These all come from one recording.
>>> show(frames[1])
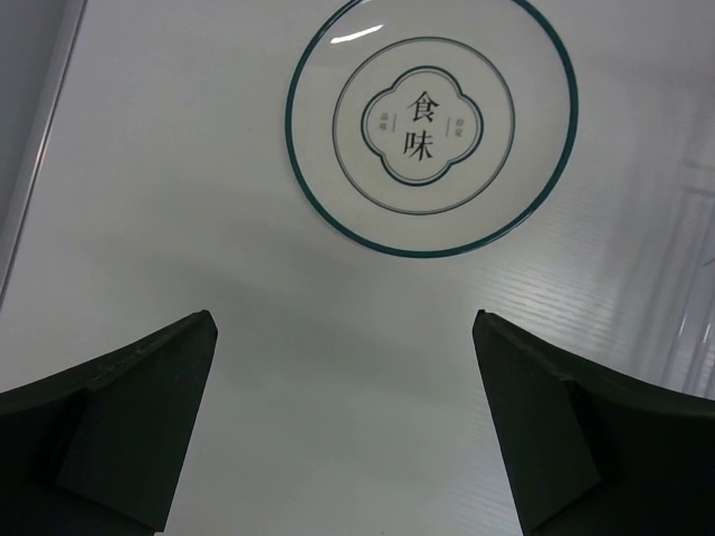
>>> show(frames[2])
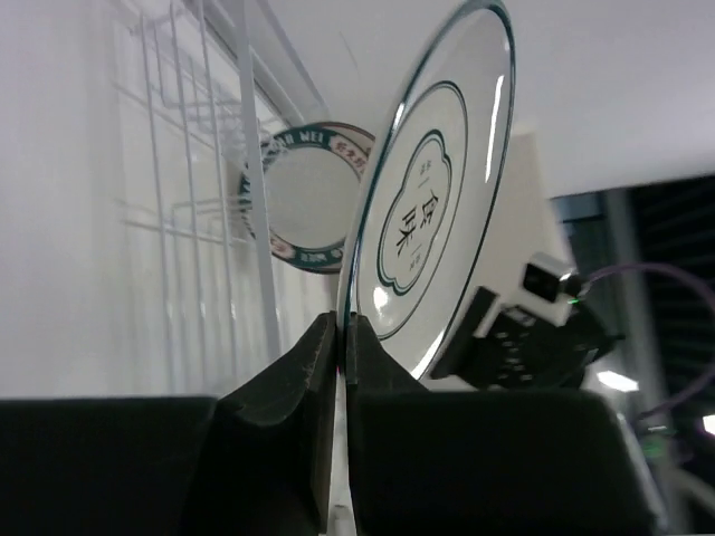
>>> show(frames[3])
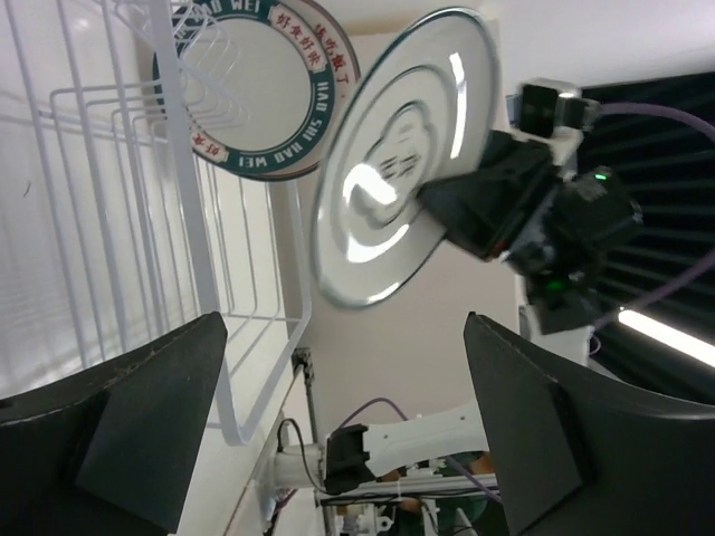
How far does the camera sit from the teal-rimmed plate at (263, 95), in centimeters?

It's about 45.8 centimeters away.

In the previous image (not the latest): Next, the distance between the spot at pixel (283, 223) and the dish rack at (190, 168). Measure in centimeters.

My estimate is 14.2 centimeters.

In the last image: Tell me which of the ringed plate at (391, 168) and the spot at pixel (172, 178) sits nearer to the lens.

That's the ringed plate at (391, 168).

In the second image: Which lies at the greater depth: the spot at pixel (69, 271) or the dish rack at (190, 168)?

The more distant is the dish rack at (190, 168).

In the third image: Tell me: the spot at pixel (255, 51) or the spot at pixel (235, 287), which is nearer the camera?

The closer one is the spot at pixel (255, 51).

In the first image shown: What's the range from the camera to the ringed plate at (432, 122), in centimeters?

28.6 centimeters from the camera.

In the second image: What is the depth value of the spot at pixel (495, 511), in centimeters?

The camera is 2.9 centimeters from the spot at pixel (495, 511).

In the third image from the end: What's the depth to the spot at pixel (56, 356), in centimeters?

The camera is 33.0 centimeters from the spot at pixel (56, 356).

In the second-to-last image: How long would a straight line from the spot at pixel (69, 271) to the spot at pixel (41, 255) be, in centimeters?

They're about 2.2 centimeters apart.

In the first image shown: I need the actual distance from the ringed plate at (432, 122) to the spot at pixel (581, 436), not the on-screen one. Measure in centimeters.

Close to 24.3 centimeters.

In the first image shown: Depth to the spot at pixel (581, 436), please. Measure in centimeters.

Depth: 7.9 centimeters.

